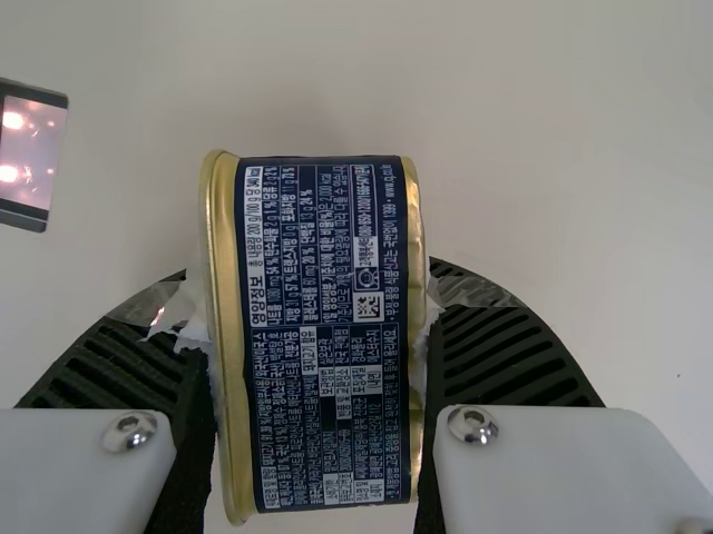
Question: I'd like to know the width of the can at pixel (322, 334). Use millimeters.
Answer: About 45 millimeters

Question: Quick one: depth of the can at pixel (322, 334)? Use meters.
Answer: About 0.10 meters

